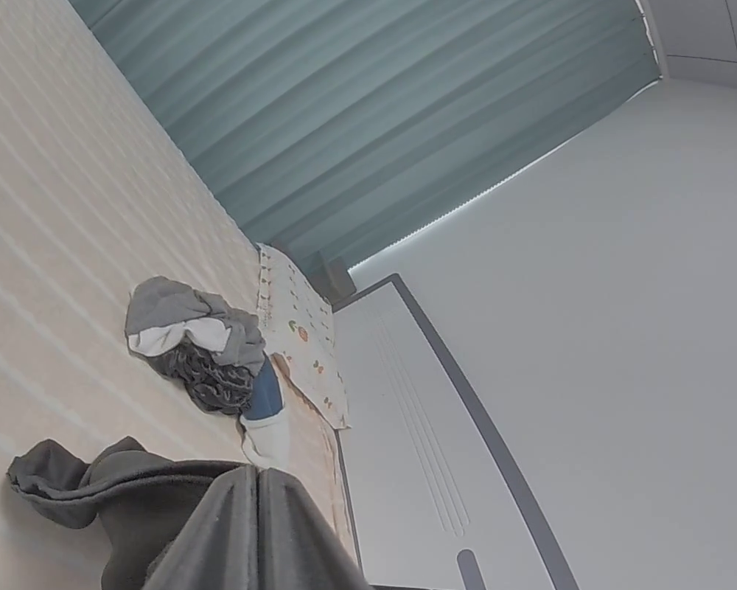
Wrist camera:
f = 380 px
**I need to know which is nearer the camera, point 536,203 or point 550,466.**
point 550,466

**Which lies at the greater depth: point 263,9 or point 362,169?**
point 362,169

**Need depth of point 592,156 from the camera. [m] Round it. Leave out the unit.**
1.8

**What depth does the camera see point 489,183 at? [m] Round it. Leave out the unit.**
2.0

**Is point 253,223 less than 0.8 meters from the camera?**
no

